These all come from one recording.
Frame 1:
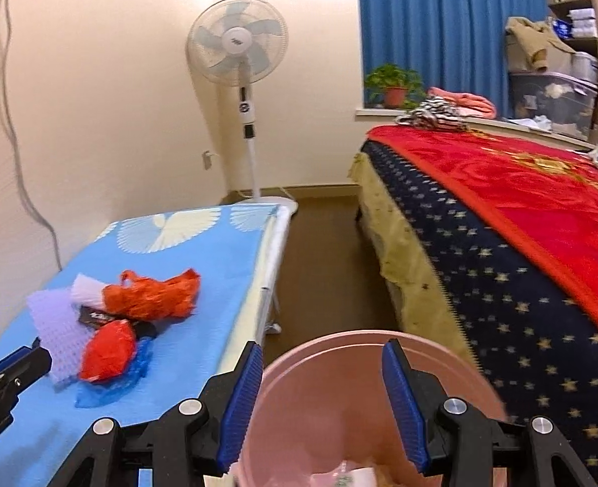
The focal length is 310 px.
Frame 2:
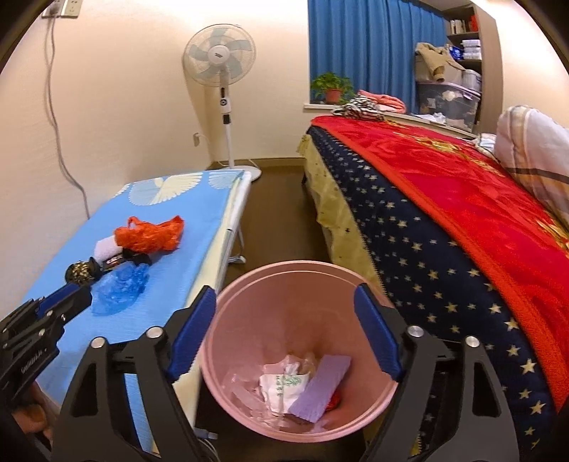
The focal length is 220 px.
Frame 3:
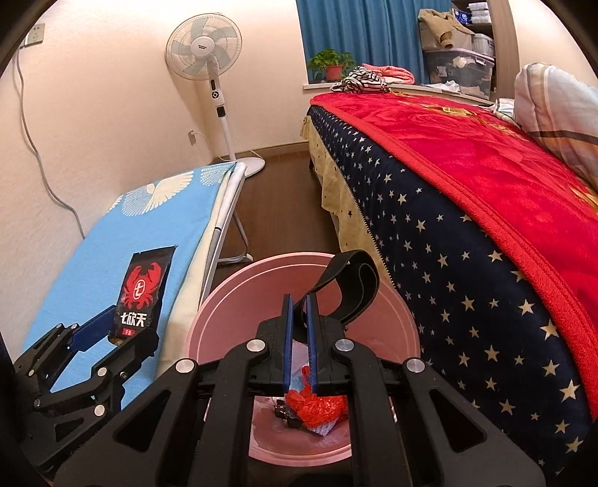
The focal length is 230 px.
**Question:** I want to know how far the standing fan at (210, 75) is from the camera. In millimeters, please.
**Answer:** It's roughly 1022 mm from the lens.

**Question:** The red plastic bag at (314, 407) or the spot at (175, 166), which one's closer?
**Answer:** The red plastic bag at (314, 407) is in front.

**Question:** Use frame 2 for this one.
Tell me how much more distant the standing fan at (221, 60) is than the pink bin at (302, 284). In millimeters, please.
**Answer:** by 596 mm

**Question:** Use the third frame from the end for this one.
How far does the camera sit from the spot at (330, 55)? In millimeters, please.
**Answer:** 1408 mm from the camera.

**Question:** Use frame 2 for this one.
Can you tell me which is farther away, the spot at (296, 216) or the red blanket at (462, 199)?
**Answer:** The spot at (296, 216), I'd say.

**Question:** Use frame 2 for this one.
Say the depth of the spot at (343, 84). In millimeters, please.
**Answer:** Somewhere near 1542 mm.

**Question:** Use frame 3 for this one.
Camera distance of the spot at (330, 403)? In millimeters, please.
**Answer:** It's about 272 mm away.

